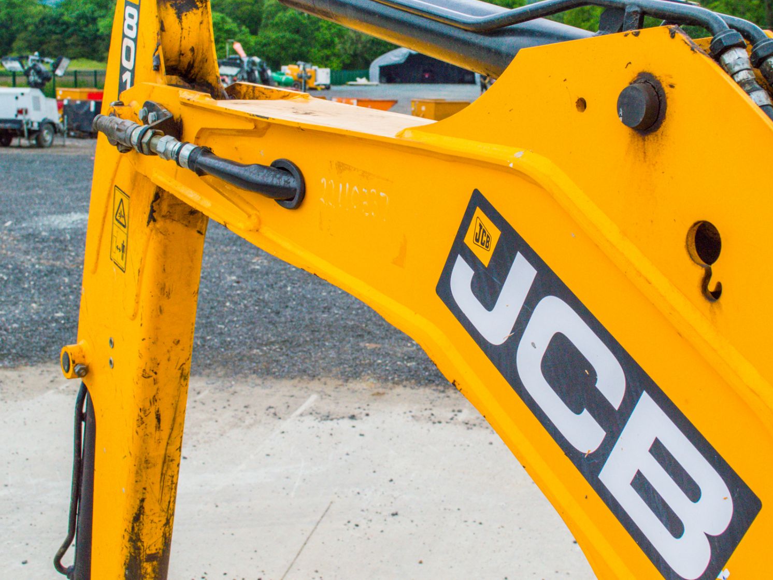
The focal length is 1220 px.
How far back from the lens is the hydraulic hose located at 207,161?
1.75 metres

